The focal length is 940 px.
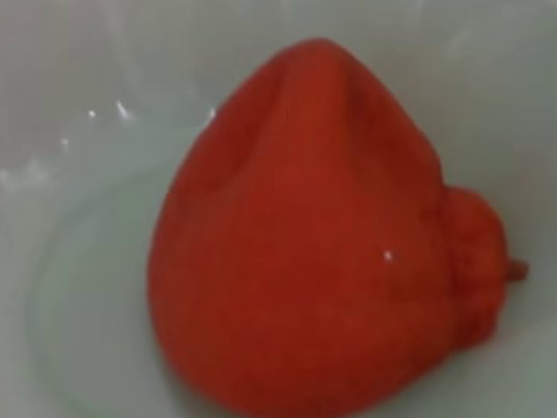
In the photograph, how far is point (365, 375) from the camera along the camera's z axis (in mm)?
205

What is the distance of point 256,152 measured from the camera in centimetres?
20.1

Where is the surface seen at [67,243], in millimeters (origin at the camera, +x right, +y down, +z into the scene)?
(-57, 10, 261)

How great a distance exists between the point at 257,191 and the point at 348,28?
9.8cm

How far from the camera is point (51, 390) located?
234 mm

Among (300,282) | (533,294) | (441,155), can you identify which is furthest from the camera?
(441,155)

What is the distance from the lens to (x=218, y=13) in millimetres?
280

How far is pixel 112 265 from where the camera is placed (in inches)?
10.10

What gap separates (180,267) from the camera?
0.211 metres

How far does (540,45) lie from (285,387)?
11.7 centimetres

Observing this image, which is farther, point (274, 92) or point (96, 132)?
point (96, 132)

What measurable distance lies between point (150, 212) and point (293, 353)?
8.4 cm

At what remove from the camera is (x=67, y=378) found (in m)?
0.237

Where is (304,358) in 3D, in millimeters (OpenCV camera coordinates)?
(5, 32, 199)

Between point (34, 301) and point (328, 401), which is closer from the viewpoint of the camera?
point (328, 401)

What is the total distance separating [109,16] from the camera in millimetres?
273

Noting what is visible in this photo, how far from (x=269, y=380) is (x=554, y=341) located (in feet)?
0.209

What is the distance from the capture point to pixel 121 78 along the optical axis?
0.281 meters

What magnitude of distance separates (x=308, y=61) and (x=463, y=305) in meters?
0.067

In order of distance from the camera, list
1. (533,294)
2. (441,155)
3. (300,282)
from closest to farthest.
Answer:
(300,282) → (533,294) → (441,155)

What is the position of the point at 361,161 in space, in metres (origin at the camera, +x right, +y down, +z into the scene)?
(0.018, -0.010, 0.205)

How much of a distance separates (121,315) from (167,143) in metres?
0.059

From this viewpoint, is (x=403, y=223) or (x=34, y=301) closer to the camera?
(x=403, y=223)
